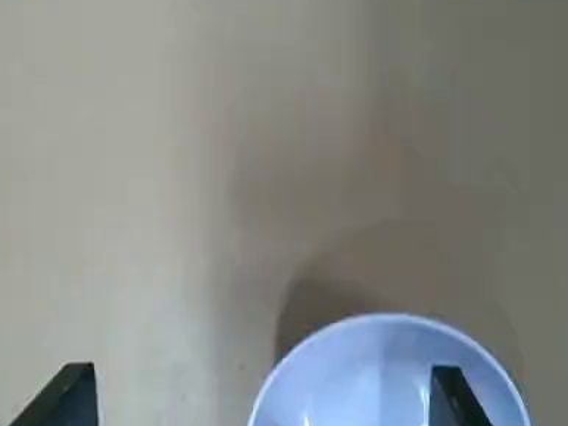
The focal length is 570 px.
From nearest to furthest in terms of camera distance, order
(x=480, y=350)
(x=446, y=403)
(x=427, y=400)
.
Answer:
1. (x=446, y=403)
2. (x=480, y=350)
3. (x=427, y=400)

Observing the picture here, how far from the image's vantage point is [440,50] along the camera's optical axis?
304 millimetres

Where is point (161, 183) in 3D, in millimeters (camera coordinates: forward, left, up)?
(312, 67, 16)

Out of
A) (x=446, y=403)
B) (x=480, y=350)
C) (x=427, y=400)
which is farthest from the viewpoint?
(x=427, y=400)

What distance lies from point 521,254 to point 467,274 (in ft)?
0.105

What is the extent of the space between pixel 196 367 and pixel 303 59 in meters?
0.178

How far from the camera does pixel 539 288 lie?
0.311 metres

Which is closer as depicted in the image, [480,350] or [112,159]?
[480,350]

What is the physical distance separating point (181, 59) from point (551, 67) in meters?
0.201

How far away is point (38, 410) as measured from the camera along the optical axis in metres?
0.118

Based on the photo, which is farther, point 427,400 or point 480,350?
point 427,400

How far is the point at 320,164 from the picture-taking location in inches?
12.17

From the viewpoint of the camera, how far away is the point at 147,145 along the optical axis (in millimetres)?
310

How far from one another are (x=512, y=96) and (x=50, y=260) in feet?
0.877

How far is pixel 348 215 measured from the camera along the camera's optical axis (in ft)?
1.020

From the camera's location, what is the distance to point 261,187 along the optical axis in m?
0.311

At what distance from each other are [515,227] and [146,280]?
204 mm

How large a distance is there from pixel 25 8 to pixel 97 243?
0.134 metres

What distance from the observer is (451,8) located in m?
0.302

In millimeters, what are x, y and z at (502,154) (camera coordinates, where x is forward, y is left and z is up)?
(307, -119, 32)

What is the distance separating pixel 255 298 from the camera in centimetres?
31.5

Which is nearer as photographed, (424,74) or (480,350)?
(480,350)

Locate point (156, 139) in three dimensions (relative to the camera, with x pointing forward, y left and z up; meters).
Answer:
(0.310, 0.069, 0.040)
